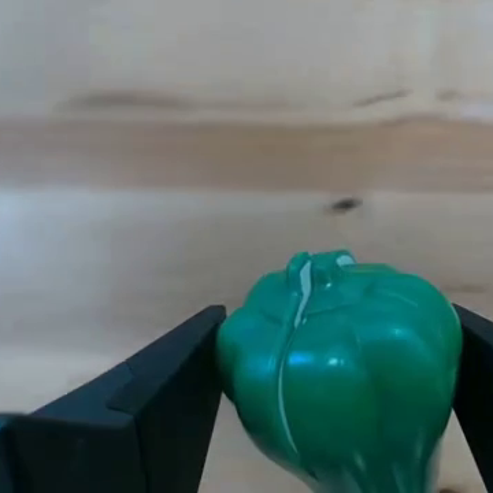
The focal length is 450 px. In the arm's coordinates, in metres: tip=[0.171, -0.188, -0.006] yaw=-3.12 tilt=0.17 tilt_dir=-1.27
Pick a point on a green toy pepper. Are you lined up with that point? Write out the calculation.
Green toy pepper: at (338, 343)
Going straight down, the gripper lands at: (337, 324)
Error right in the picture ≈ -0.002 m
Error up in the picture ≈ 0.008 m, after correcting for the viewing angle (in raw pixels, the point is below the landing spot)
Picture right, in the arm's axes = (cos(yaw), sin(yaw)) = (cos(-3.12), sin(-3.12)) = (-1.000, -0.022)
Picture up, in the arm's axes = (-sin(yaw), cos(yaw)) = (0.022, -1.000)
Move = error right · picture right + error up · picture up = -0.002 · (-1.000, -0.022) + 0.008 · (0.022, -1.000) = (0.002, -0.008) m
Target = tip + move = (0.171, -0.188) + (0.002, -0.008) = (0.173, -0.196) m
Length of the move = √(0.002² + (-0.008)²) = 0.008 m
Lined up (within 0.02 m)? 0.008 < 0.02, so yes
